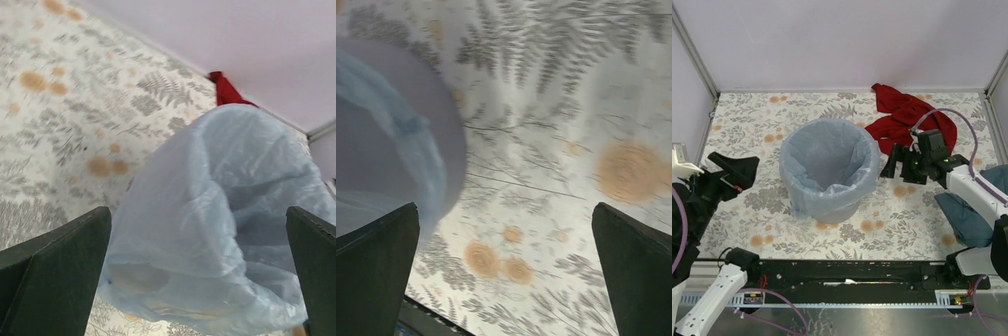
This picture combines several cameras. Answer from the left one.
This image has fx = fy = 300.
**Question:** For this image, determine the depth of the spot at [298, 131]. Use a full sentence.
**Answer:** From where the picture was taken, the spot at [298, 131] is about 1063 mm away.

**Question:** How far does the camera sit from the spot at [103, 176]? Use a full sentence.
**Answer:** The depth of the spot at [103, 176] is 539 mm.

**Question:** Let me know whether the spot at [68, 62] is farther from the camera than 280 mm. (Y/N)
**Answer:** Y

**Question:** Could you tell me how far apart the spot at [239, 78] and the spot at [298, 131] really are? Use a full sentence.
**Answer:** The estimated distance from the spot at [298, 131] to the spot at [239, 78] is 357 mm.

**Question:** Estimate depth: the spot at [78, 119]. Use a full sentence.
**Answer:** The distance from the camera to the spot at [78, 119] comes out to 558 mm.

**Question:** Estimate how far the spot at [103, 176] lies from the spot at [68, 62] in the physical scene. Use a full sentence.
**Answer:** The distance from the spot at [68, 62] to the spot at [103, 176] is 238 mm.

